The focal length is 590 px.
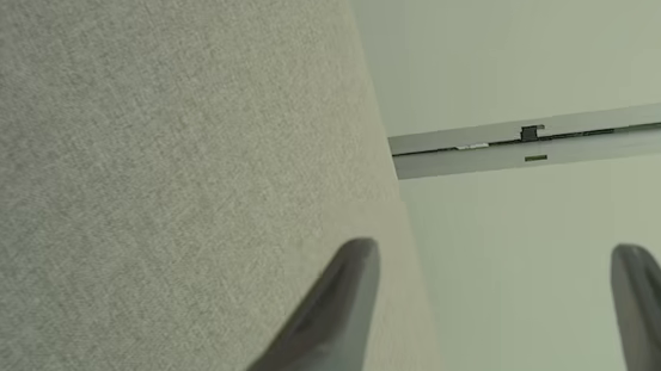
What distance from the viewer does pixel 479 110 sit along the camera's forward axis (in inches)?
33.60

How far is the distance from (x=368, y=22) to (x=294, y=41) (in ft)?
1.711

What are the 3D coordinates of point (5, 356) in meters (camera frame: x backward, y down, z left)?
(-0.180, 0.048, 0.088)

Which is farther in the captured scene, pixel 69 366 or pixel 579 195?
pixel 579 195

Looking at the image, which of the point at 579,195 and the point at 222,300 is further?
the point at 579,195

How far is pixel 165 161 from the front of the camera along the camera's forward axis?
0.780ft

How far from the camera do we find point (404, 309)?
1.574 feet

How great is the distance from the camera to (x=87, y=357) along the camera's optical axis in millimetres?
202

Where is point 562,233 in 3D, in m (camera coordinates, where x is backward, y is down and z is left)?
(-0.902, 0.075, -0.376)

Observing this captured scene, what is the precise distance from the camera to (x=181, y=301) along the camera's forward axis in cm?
23.8

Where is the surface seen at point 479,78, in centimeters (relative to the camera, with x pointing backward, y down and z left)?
(-83.1, -15.7, -21.4)

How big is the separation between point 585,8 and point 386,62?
0.286 m

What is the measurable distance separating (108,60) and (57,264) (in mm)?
70

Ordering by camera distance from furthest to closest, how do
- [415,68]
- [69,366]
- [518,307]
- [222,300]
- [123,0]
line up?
[518,307] > [415,68] > [222,300] > [123,0] > [69,366]

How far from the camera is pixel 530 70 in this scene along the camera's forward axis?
0.804m

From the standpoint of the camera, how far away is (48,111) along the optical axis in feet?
0.649

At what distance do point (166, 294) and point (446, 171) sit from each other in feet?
2.389

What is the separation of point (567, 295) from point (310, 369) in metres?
0.978

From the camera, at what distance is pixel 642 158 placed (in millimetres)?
809

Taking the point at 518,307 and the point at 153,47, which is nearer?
the point at 153,47

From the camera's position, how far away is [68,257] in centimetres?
19.9

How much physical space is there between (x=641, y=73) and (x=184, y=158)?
0.720 meters

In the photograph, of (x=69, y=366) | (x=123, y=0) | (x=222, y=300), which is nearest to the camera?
(x=69, y=366)
